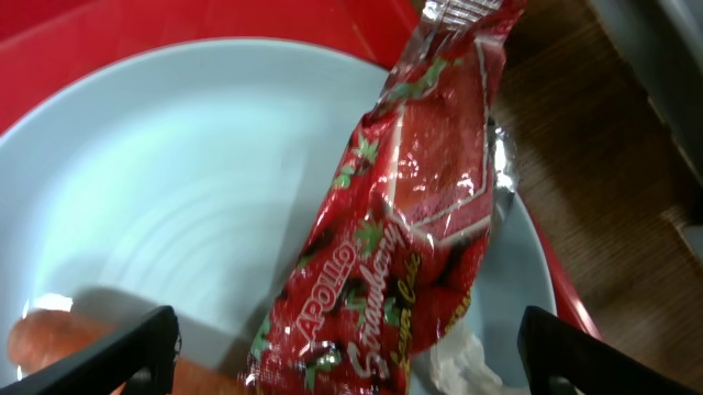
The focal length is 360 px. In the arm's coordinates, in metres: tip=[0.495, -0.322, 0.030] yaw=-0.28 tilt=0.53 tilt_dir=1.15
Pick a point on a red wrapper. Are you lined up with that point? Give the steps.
Red wrapper: pixel (375, 297)
Spot straight below the gripper: (342, 301)
Gap right in the picture ≈ 0.006 m
Gap up in the picture ≈ 0.009 m
Picture right, in the arm's axes = (cos(yaw), sin(yaw)) = (cos(-0.28), sin(-0.28)) = (0.961, -0.276)
Picture up, in the arm's axes = (-sin(yaw), cos(yaw)) = (0.276, 0.961)
Move = gap right × picture right + gap up × picture up = 0.006 × (0.961, -0.276) + 0.009 × (0.276, 0.961) = (0.008, 0.007) m
New position = tip + move = (0.495, -0.322) + (0.008, 0.007) = (0.503, -0.315) m
Length of the move = √(0.008² + 0.007²) = 0.011 m
Lined up (within 0.02 m)? 0.011 < 0.02, so yes
